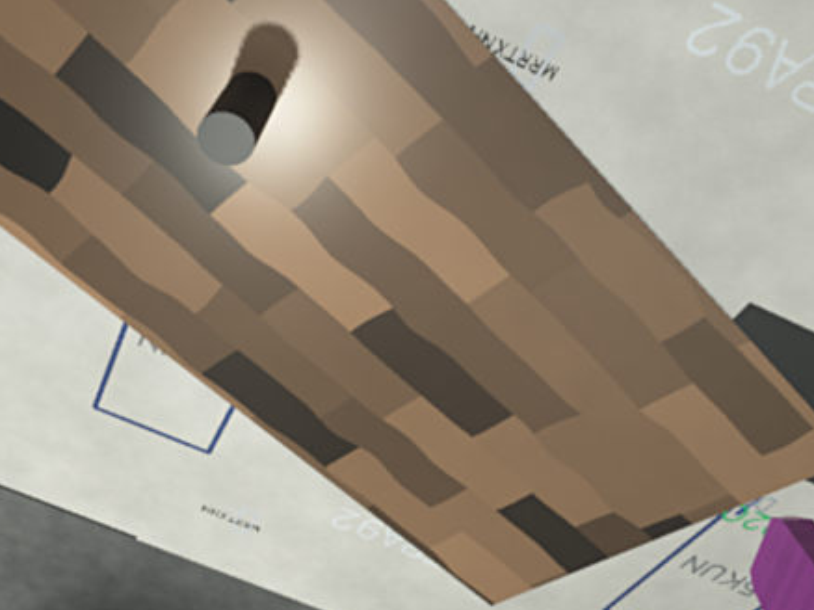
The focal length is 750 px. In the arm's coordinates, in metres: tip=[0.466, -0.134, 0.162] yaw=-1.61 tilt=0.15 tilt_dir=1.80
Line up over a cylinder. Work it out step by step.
Cylinder: at (236, 119)
Where the gripper would land: (414, 16)
Gap right in the image ~ -0.061 m
Gap up in the image ~ -0.027 m
Image right, in the arm's axes = (cos(yaw), sin(yaw)) = (cos(-1.61), sin(-1.61)) = (-0.039, -0.999)
Image up, in the arm's axes = (-sin(yaw), cos(yaw)) = (0.999, -0.039)
Move = gap right * image right + gap up * image up = -0.061 * (-0.039, -0.999) + (-0.027) * (0.999, -0.039) = (-0.025, 0.062) m
Goal = tip + move = (0.466, -0.134) + (-0.025, 0.062) = (0.441, -0.072) m
Length of the move = sqrt((-0.025)**2 + 0.062**2) = 0.067 m
Already lined up (within 0.02 m)? 0.067 >= 0.02, so no
